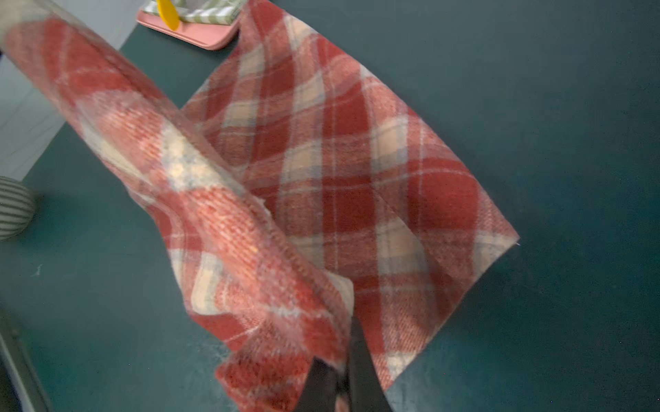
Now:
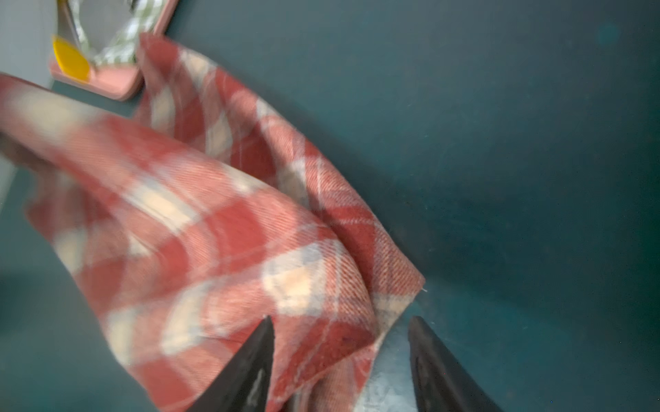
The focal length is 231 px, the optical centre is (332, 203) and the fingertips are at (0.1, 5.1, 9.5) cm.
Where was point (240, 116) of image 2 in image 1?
[339, 76]
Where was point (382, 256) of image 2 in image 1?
[485, 203]
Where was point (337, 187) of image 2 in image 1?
[440, 144]
